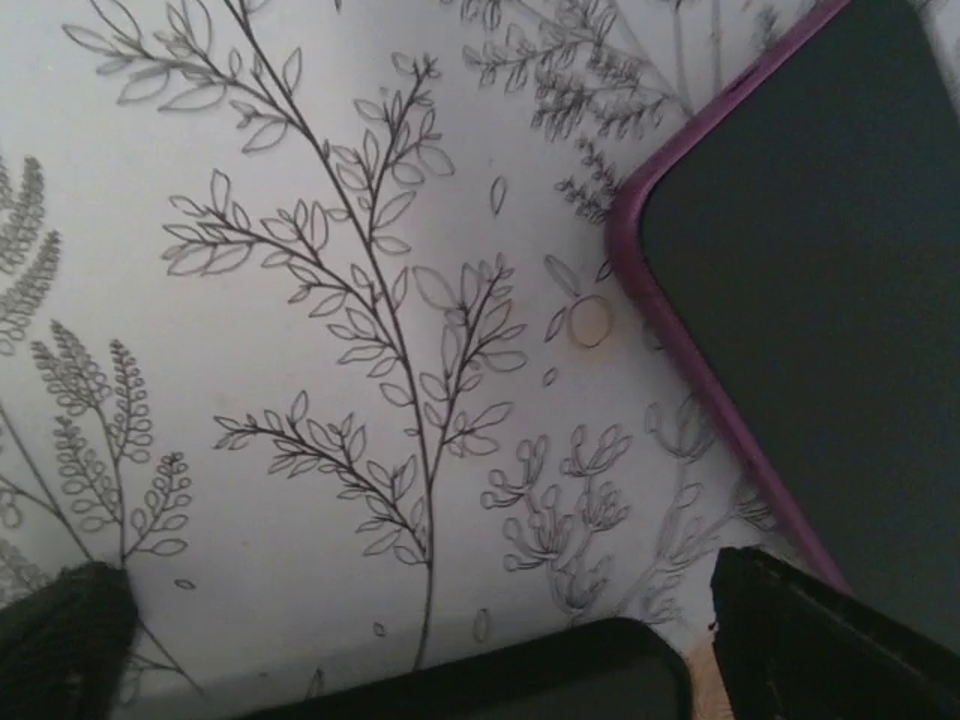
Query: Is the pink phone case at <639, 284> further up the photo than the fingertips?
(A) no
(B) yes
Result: B
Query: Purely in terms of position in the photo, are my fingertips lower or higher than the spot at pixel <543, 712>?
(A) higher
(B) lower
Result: A
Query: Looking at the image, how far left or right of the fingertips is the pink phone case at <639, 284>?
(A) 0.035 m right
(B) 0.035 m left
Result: A
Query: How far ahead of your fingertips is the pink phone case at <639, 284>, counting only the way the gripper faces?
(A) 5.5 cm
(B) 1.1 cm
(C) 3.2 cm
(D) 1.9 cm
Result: C
